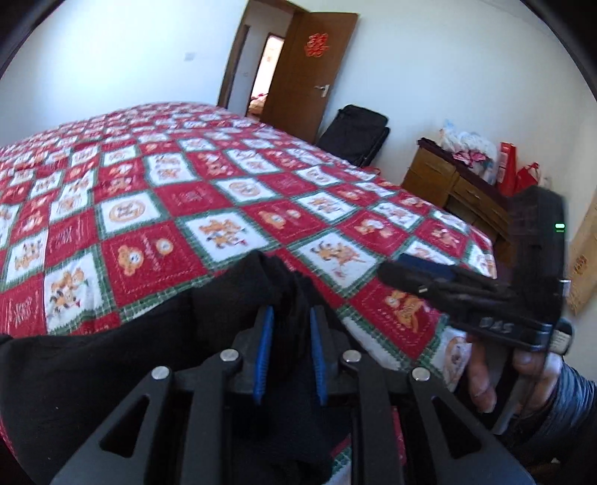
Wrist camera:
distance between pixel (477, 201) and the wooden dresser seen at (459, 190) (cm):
14.4
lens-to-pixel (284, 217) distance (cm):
33.0
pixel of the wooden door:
(306, 71)
